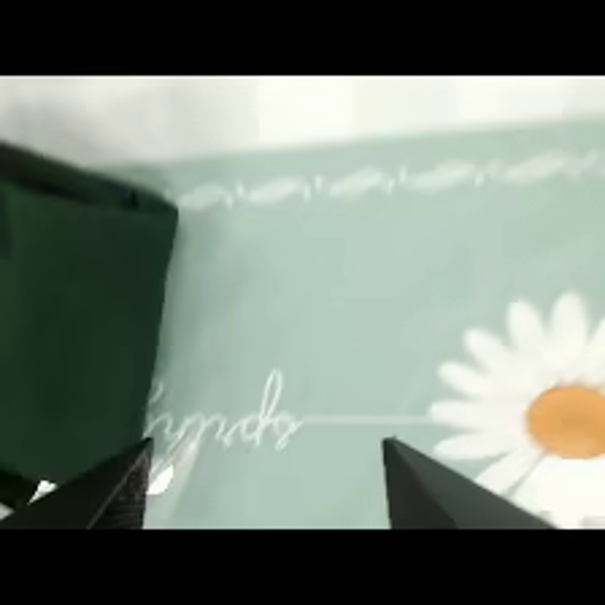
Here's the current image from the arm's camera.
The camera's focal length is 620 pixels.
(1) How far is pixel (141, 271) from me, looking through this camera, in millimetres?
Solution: 275 millimetres from the camera.
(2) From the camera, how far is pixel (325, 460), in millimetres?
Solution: The depth is 317 millimetres.
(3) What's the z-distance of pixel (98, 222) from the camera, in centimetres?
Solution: 25.4 centimetres from the camera.
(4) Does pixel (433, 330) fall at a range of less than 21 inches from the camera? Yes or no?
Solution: Yes.
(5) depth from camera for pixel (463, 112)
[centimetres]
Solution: Roughly 24.6 centimetres from the viewpoint.
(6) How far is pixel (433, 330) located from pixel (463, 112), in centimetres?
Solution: Estimated: 9.2 centimetres.
